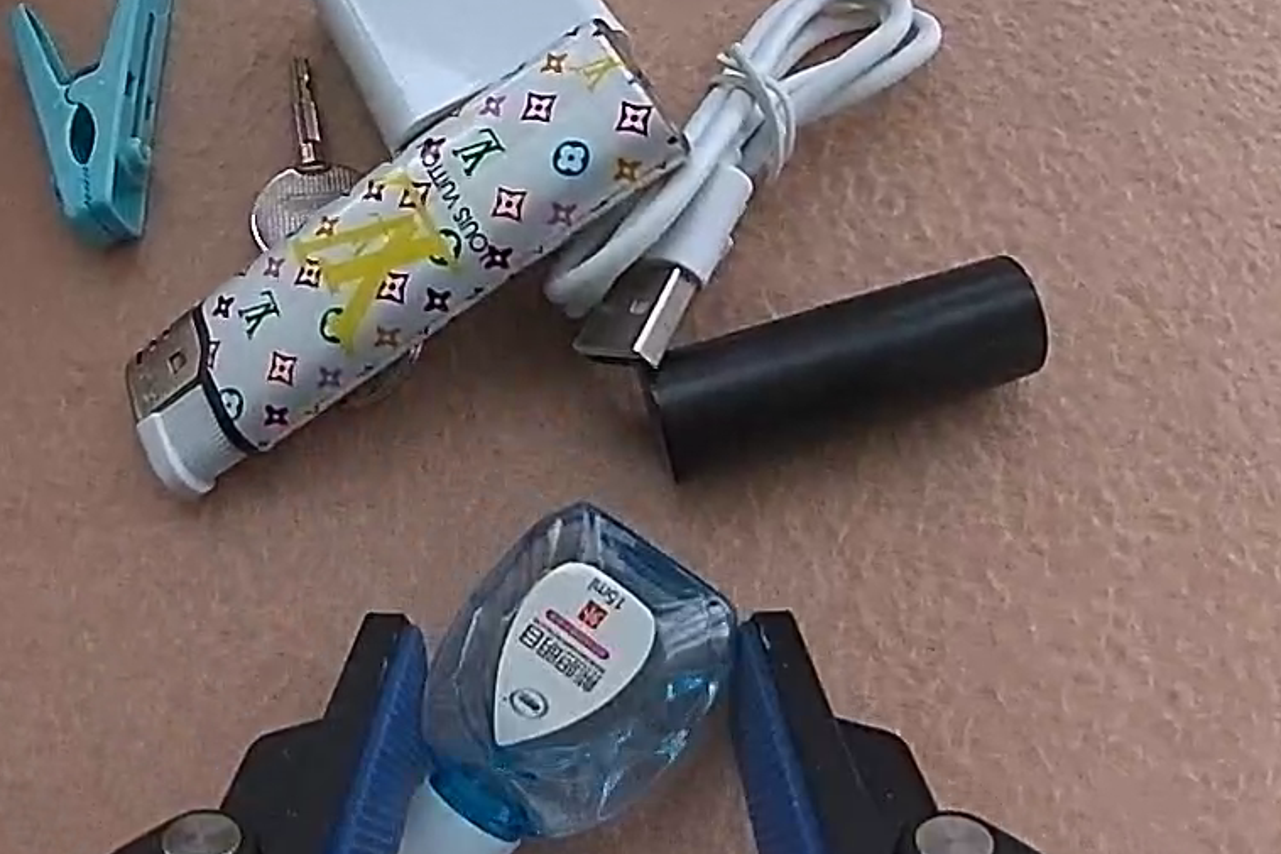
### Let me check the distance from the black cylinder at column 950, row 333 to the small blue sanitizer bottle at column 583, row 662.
0.060m

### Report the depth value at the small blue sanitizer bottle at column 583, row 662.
0.108m

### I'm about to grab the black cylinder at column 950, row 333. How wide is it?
0.014m

